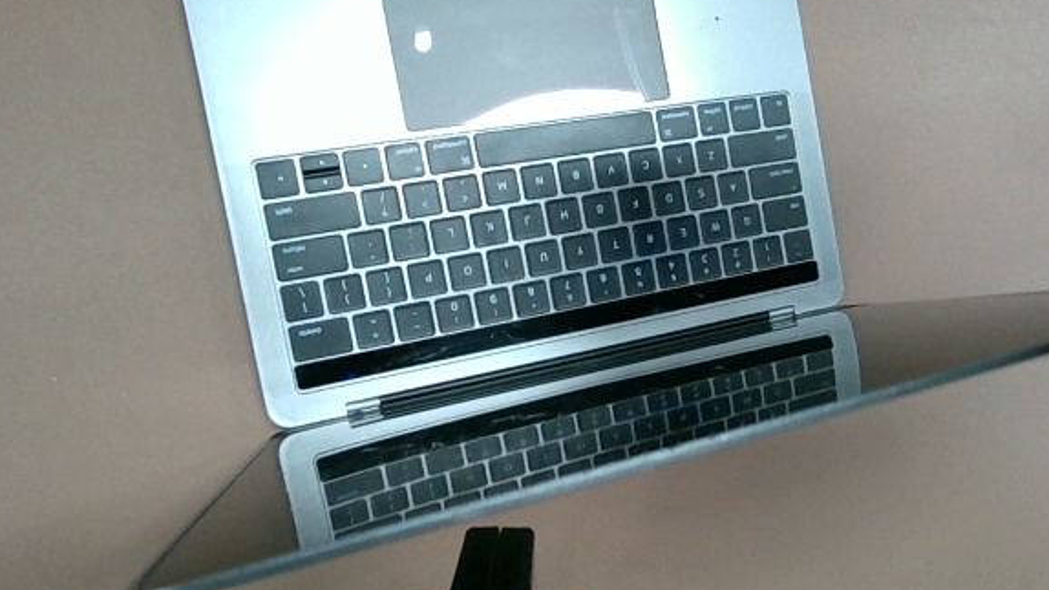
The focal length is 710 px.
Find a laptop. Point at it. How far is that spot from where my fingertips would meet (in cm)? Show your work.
Where the fingertips would meet: at (500, 569), depth ≈ 16.4 cm
Laptop: at (521, 165), depth ≈ 34.1 cm
Ahead = object depth - fingertip depth = 34.1 - 16.4 = 17.7 cm
Right of the fingertips ≈ -0.1 cm
Down from the fingertips ≈ -12.8 cm
Total distance = sqrt(ahead^2 + right^2 + down^2) = sqrt(17.7^2 + (-0.1)^2 + (-12.8)^2) = 21.8 cm
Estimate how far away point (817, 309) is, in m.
0.381
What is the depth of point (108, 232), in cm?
30.1
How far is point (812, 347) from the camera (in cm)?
31.6
